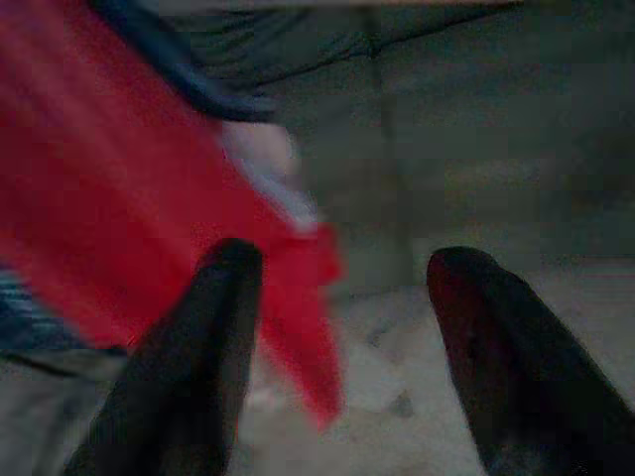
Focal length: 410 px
Query: How far is the spot at pixel [362, 315] located from the spot at pixel [222, 309] in centimetres? Tell me briefly.
Result: About 78.7 centimetres, straight-line.
Query: Which is further into the scene, the spot at pixel [362, 315] or the spot at pixel [355, 432]? Tell me briefly.
Result: Farther: the spot at pixel [362, 315]
Query: How far is the spot at pixel [188, 330] away from the spot at pixel [355, 432] in centimetres? Tell me briefly.
Result: About 73.1 centimetres apart.
Query: Is the spot at pixel [527, 294] more distant from the camera than 3.6 centimetres? Yes or no?
Result: yes
Query: Of the spot at pixel [261, 444] and the spot at pixel [188, 330], which has the smaller depth? Answer in a sentence.
Result: The spot at pixel [188, 330] is the nearer one.
